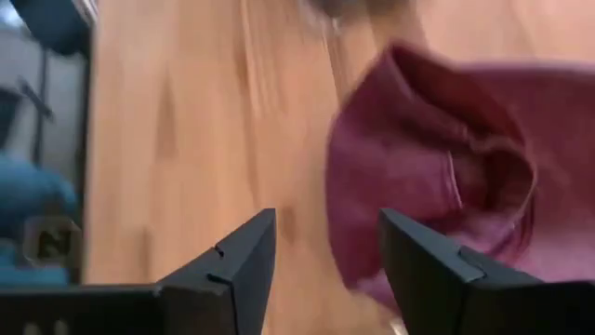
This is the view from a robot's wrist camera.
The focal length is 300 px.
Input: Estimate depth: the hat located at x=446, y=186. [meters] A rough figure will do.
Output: 0.23 meters
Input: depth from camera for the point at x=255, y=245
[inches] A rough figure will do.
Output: 3 inches
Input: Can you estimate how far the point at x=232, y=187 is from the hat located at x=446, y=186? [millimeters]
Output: 190 millimeters
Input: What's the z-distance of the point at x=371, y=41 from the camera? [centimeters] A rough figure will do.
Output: 28 centimeters
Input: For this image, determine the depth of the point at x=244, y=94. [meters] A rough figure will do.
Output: 0.31 meters
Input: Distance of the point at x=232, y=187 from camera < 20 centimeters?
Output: No
